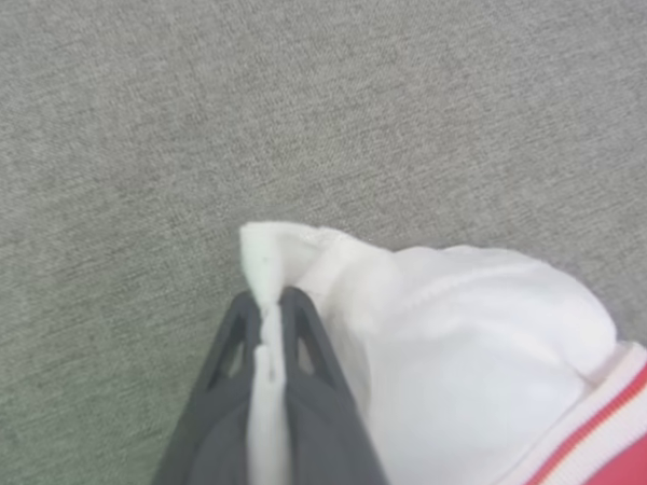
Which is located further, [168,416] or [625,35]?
[625,35]

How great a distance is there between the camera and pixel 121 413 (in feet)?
0.41

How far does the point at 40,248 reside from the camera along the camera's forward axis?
13.3 cm

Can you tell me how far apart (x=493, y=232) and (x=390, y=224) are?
3.1 cm

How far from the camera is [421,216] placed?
0.509 ft

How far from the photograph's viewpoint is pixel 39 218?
135 mm

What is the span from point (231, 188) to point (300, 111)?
3.2cm

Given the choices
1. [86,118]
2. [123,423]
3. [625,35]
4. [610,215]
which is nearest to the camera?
[123,423]

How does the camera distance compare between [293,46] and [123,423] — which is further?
[293,46]

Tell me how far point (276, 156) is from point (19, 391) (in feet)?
0.30

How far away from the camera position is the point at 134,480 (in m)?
0.12

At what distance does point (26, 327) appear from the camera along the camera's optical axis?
12.7 cm

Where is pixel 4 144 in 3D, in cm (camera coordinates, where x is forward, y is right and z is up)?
(13.9, -8.6, 2.7)

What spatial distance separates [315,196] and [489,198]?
5.3cm

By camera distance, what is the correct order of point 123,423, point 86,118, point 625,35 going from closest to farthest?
point 123,423, point 86,118, point 625,35

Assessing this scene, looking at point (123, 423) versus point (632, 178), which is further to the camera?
point (632, 178)

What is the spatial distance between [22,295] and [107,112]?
0.06m

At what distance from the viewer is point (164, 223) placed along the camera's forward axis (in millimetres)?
141

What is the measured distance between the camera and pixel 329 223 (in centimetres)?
14.9

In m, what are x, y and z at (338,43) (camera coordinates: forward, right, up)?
(0.168, 0.004, 0.062)

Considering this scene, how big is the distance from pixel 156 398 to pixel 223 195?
57 mm

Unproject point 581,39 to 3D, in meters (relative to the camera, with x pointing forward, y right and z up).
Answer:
(0.188, 0.088, 0.070)

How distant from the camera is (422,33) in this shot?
17.6 centimetres
